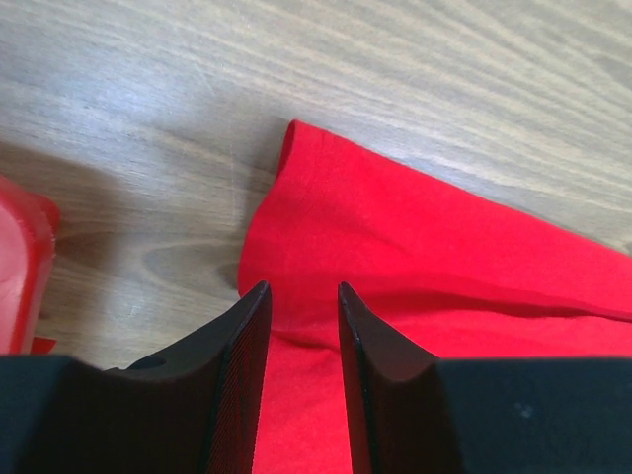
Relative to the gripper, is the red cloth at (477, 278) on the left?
no
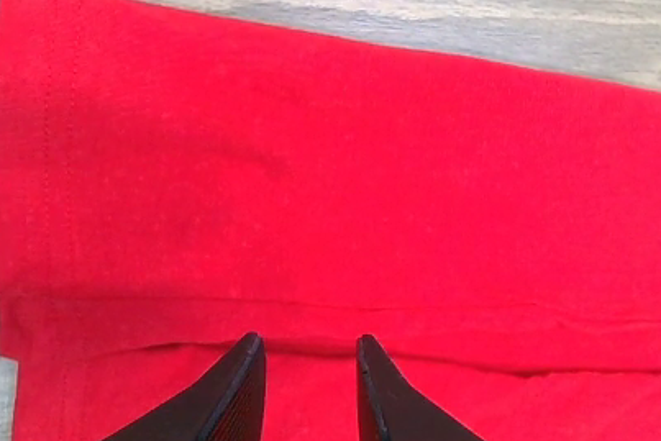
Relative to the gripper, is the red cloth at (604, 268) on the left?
no
